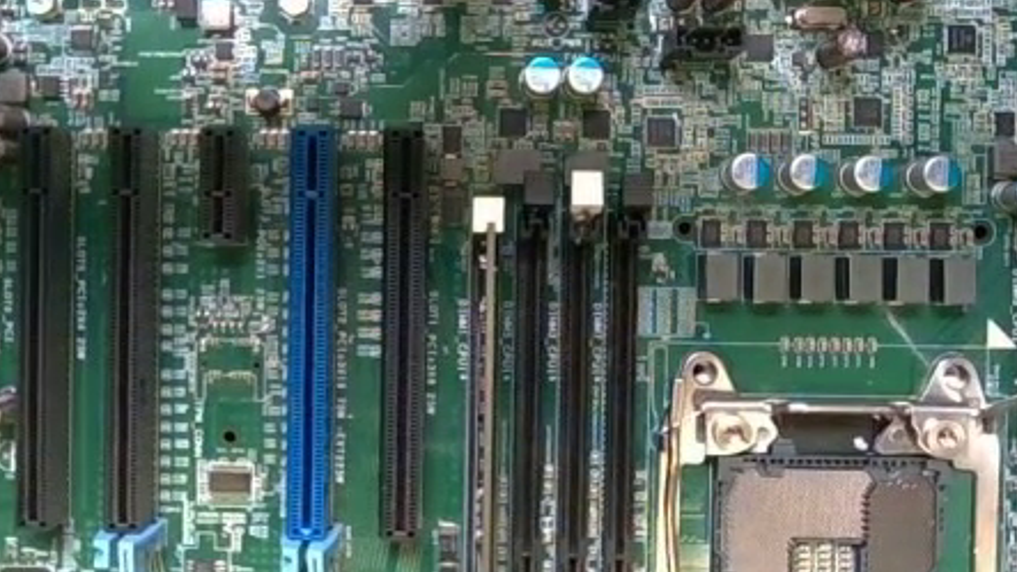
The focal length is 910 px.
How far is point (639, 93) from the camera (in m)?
0.205
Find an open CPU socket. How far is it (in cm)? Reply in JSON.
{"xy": [825, 570], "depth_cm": 20.3}
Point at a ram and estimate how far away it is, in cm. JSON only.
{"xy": [487, 400], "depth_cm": 18.3}
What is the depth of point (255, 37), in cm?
20.8
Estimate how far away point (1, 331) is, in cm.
20.9
